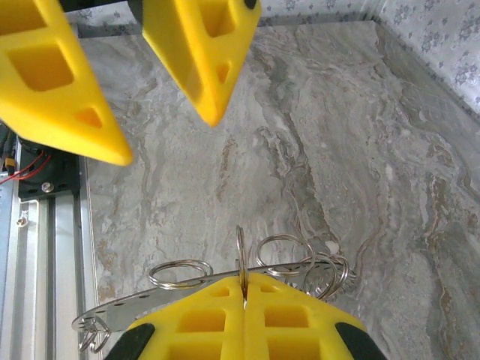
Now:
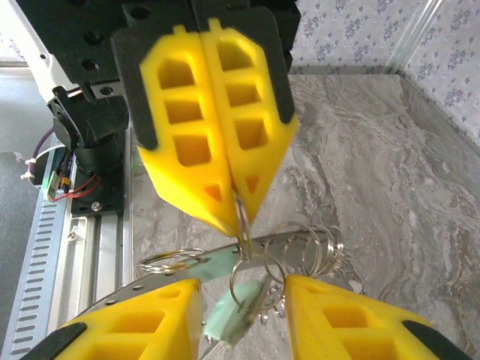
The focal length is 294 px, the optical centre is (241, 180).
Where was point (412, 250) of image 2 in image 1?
[389, 204]
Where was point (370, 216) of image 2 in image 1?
[346, 173]
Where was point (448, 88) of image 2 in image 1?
[424, 31]
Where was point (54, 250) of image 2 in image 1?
[3, 239]
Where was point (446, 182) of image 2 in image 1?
[423, 132]
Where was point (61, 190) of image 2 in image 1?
[6, 173]
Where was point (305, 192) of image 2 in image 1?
[277, 153]
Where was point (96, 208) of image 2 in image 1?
[47, 189]
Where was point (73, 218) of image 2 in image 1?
[23, 202]
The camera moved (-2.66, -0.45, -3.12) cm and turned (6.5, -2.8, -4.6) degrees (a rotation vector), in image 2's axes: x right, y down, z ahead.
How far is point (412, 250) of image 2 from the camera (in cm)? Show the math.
Same point in image 1: (389, 204)
Lens distortion: small
With the camera's turn undone = (389, 204) rotated by (-6.5, 2.8, 4.6) degrees = (407, 252)
Parallax in x = 407 - 412 = -5 px, too small to triangulate
Depth: about 44.9 cm
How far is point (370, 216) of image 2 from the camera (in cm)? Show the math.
Same point in image 1: (346, 173)
Lens distortion: small
With the camera's turn undone = (346, 173) rotated by (-6.5, 2.8, 4.6) degrees = (362, 216)
Parallax in x = 362 - 370 = -8 px, too small to triangulate
Depth: about 48.1 cm
